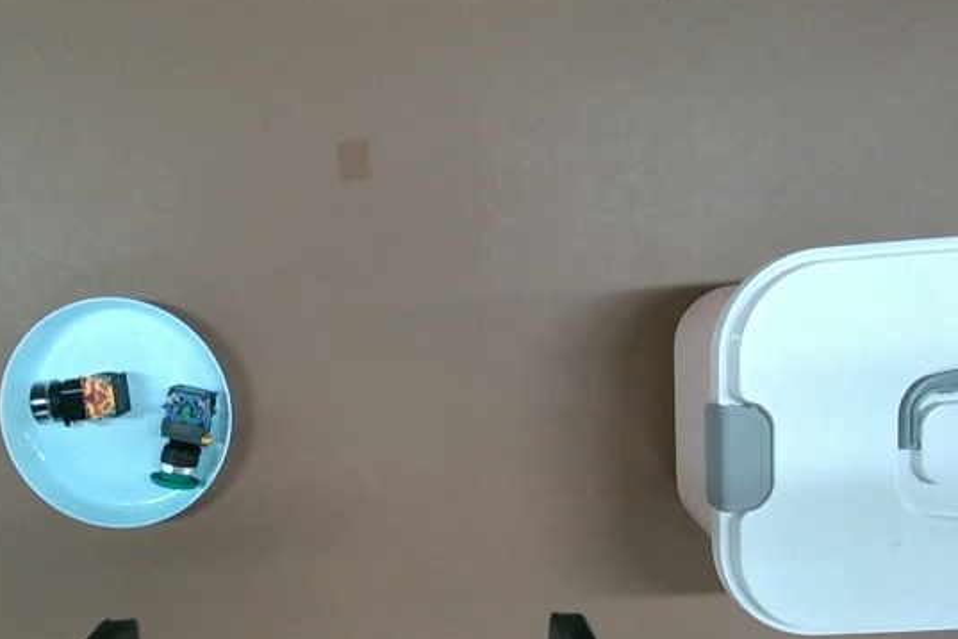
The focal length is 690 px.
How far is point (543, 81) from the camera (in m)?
0.532
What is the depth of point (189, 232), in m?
0.548
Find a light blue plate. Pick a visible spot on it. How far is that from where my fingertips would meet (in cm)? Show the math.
Where the fingertips would meet: pixel (349, 629), depth ~ 16.4 cm
Light blue plate: pixel (91, 468), depth ~ 56.9 cm
Ahead = object depth - fingertip depth = 56.9 - 16.4 = 40.5 cm
Right of the fingertips ~ -23.8 cm
Down from the fingertips ~ 2.1 cm
Total distance = sqrt(ahead**2 + right**2 + down**2) = sqrt(40.5**2 + (-23.8)**2 + 2.1**2) = 47.0 cm
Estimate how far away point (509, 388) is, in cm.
55.9
